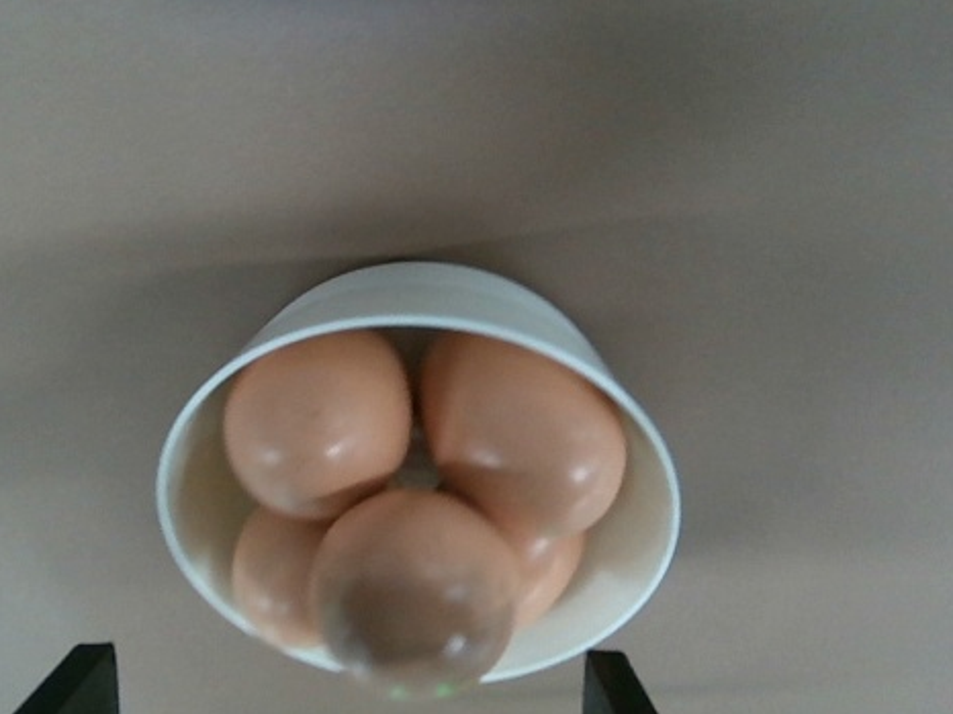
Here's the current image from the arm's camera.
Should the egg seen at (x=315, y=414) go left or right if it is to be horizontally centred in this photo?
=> Right.
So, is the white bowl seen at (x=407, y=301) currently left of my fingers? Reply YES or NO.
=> NO.
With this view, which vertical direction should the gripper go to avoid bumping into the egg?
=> Down.
